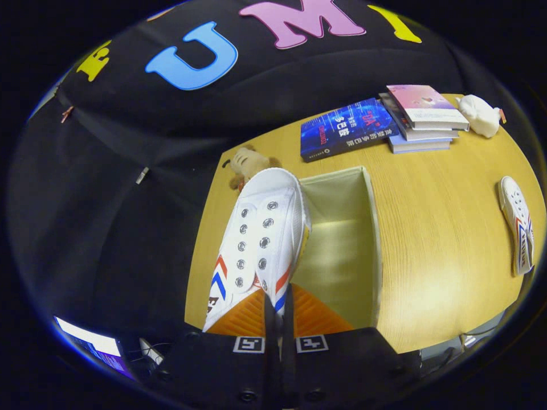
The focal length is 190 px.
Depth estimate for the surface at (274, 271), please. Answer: 12.8 cm
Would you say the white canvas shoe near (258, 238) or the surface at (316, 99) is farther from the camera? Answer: The surface at (316, 99)
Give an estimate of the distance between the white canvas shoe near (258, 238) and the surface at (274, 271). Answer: 3.6 cm
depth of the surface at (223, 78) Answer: 52.1 cm
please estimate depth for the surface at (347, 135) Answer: 40.5 cm
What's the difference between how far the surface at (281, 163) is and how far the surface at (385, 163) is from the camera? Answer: 19.2 cm
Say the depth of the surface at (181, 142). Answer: 81.5 cm
